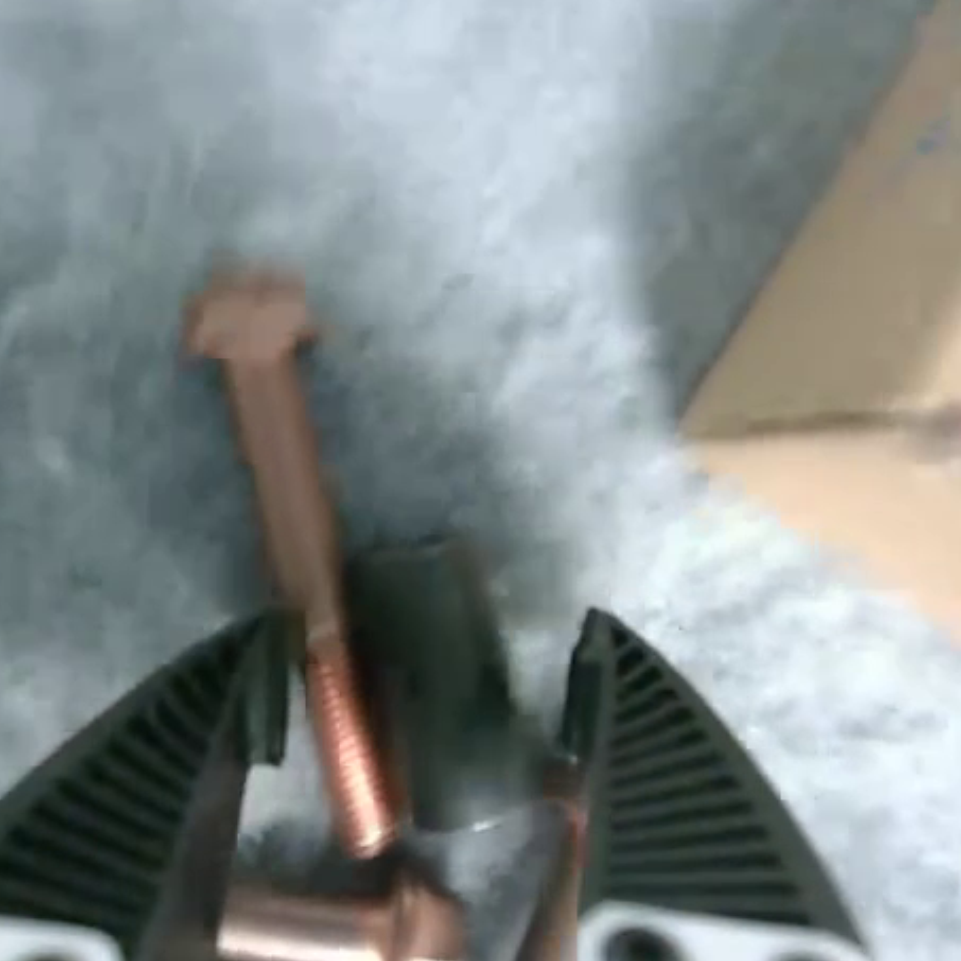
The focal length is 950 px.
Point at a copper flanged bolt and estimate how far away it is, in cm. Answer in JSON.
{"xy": [247, 323], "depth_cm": 12.8}
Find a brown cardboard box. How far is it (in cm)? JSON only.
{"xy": [879, 323], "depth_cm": 10.2}
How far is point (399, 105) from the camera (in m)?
0.140
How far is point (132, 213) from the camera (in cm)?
13.5
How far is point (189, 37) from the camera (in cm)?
13.7
